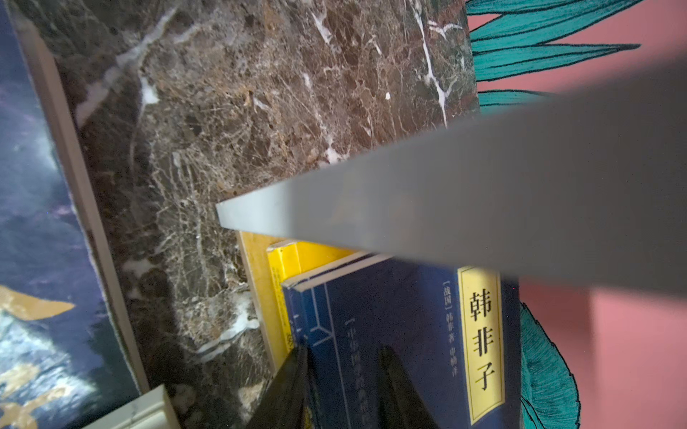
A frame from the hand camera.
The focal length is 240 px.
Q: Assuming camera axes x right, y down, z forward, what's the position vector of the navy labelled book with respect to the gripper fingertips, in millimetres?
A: (15, -18, 8)
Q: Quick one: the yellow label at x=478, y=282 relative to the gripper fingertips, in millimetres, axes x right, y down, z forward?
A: (78, -19, 41)
